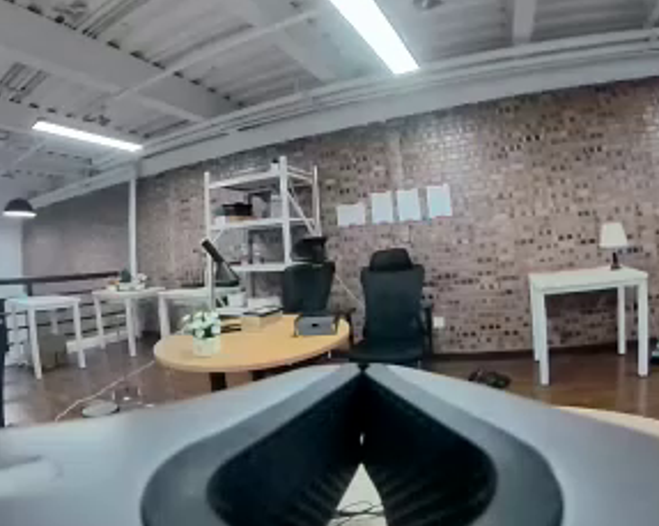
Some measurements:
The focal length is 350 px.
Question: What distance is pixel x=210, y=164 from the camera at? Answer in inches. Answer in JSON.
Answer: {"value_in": 162.5}

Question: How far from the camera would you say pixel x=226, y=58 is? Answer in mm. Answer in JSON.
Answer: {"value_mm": 2807}

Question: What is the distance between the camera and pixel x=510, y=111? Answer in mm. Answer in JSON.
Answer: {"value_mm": 2549}

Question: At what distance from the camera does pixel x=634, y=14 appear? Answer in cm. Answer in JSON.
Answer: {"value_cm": 176.2}

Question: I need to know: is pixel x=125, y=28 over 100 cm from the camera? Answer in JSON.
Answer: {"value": true}

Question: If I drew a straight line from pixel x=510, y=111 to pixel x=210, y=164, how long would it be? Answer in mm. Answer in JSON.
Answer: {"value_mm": 3468}

